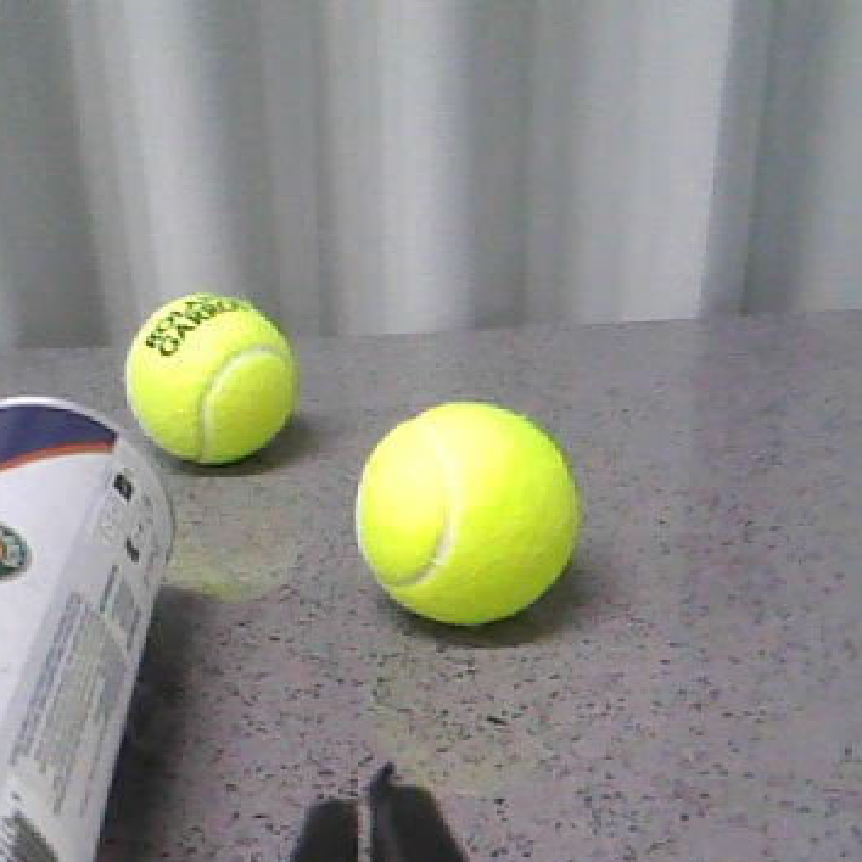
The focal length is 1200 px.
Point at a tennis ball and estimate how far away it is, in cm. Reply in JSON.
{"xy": [468, 497], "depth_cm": 33.4}
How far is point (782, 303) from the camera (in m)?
0.67
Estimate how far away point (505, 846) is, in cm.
27.8
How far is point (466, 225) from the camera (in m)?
0.64
